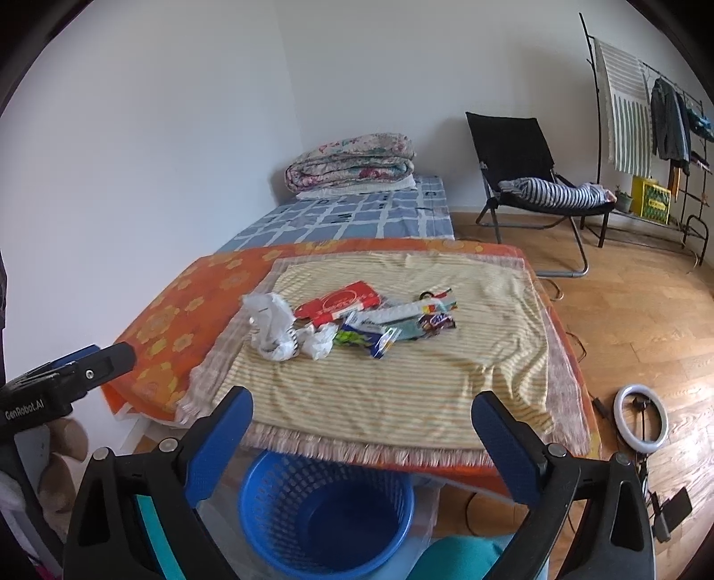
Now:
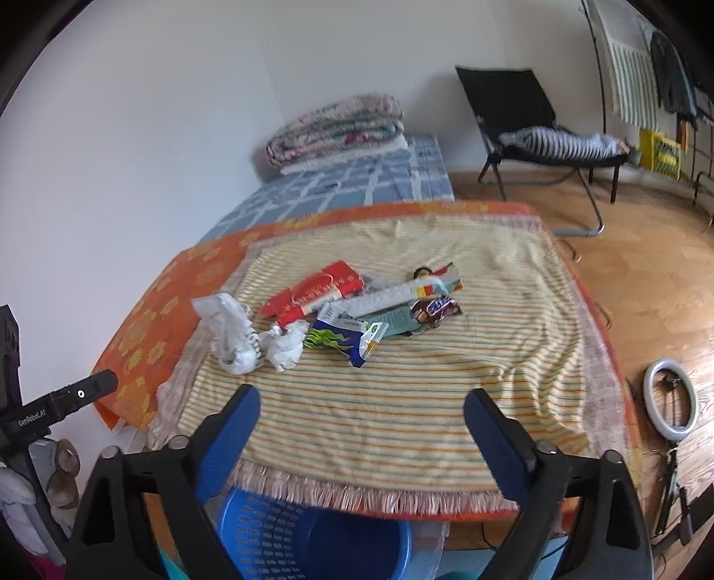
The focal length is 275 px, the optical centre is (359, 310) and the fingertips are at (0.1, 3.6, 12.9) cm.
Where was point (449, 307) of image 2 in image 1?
[447, 321]
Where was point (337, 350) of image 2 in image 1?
[360, 346]
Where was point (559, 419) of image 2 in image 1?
[527, 402]
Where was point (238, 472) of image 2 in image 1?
[274, 437]
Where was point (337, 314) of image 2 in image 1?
[360, 321]
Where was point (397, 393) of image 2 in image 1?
[407, 379]
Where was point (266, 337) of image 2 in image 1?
[303, 333]
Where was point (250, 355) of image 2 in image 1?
[290, 345]
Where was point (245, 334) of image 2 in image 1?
[288, 328]
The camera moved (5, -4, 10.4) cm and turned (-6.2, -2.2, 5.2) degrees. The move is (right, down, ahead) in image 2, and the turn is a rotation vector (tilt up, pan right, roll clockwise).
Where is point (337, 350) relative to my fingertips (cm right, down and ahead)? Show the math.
Match in image 1: (360, 346)
Lens distortion: small
Corrected for the turn = (360, 346) rotated by (6.2, 2.2, -5.2) degrees = (372, 315)
Parallax in x = 372 - 337 = 35 px
Pixels from centre = 372 - 359 = 13 px
Depth = (focal length * move right - pixels from centre * move ahead) / parallax = (275 * 5 - 13 * 10.4) / 35 = (1375 - 135.2) / 35 = 1239.8 / 35 = 35.4 cm
Right of the camera = (x - centre x) * depth / focal length = (337 - 359) * 35.4 / 275 = -2.8 cm
Down from the camera = (y - centre y) * depth / focal length = (350 - 310) * 35.4 / 275 = 5.1 cm
Offset = (right, down, depth) - fingertips = (-2.8, 5.1, 35.4) - (0.1, 3.6, 12.9) = (-2.9, 1.5, 22.5) cm
Would closing now pinch that exact spot? no
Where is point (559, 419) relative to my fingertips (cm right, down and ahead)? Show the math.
Match in image 1: (527, 402)
Lens distortion: too large to triangulate
Depth by eye: about 20.2 cm
Right of the camera: about 19.8 cm
Down from the camera: about 10.8 cm
Offset = (right, down, depth) - fingertips = (19.8, 10.8, 20.2) - (0.1, 3.6, 12.9) = (19.7, 7.2, 7.3) cm
Would closing now pinch that exact spot? no
